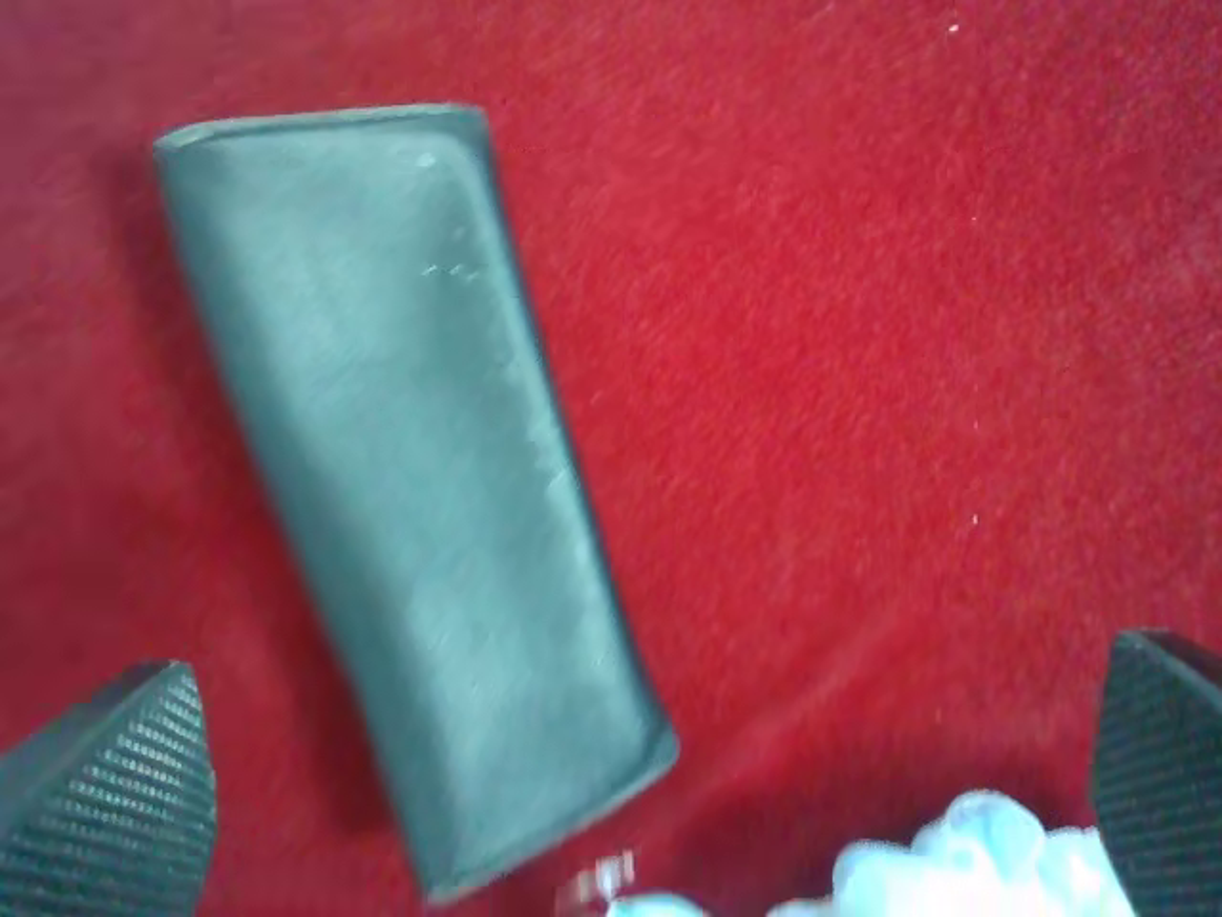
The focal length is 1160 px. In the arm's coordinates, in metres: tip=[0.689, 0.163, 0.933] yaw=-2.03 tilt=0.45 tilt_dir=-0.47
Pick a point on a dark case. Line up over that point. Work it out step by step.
Dark case: at (346, 249)
Spot straight below the gripper: (628, 596)
Gap right in the image: about -0.059 m
Gap up in the image: about 0.080 m
Image right, in the arm's axes = (cos(yaw), sin(yaw)) = (cos(-2.03), sin(-2.03)) = (-0.443, -0.896)
Image up, in the arm's axes = (-sin(yaw), cos(yaw)) = (0.896, -0.443)
Move = gap right * image right + gap up * image up = -0.059 * (-0.443, -0.896) + 0.080 * (0.896, -0.443) = (0.098, 0.017) m
Goal = tip + move = (0.689, 0.163) + (0.098, 0.017) = (0.787, 0.180) m
Distance to move = sqrt(0.098^2 + 0.017^2) = 0.099 m
Lined up before moving (within 0.02 m)? 0.099 >= 0.02, so no
